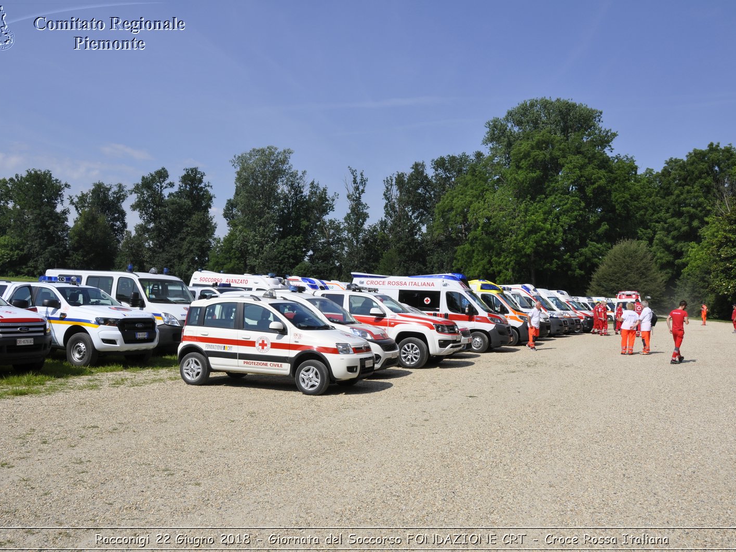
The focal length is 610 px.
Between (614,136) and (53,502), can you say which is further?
(614,136)

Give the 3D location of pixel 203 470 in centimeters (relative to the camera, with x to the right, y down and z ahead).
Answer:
(-161, 191, 605)

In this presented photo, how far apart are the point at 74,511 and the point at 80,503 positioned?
0.53 feet

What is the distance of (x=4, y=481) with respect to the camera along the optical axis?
571 centimetres

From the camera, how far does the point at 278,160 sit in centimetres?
6127

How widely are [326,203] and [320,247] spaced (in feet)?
16.2

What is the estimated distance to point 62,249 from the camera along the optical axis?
7023cm

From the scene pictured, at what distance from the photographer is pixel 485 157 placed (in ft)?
204

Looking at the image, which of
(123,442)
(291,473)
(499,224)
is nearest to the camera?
(291,473)

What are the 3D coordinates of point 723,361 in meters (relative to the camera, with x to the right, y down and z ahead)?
(9.90, 2.39, 16.86)

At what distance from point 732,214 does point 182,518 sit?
50.9 meters

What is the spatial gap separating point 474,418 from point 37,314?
8.86m

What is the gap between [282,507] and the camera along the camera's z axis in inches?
197

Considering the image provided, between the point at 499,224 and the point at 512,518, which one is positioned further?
the point at 499,224

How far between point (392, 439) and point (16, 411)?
5.59 meters

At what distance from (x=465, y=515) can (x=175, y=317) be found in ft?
41.8

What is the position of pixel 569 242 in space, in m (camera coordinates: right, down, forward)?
(18.61, -3.12, 56.19)

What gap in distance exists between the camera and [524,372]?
562 inches

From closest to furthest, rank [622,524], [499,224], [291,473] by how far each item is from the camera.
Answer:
1. [622,524]
2. [291,473]
3. [499,224]

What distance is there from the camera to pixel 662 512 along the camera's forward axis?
4885mm

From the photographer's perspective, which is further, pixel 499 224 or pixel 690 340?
pixel 499 224

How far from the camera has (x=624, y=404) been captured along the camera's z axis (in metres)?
9.81

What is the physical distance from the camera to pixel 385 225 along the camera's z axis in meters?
66.8
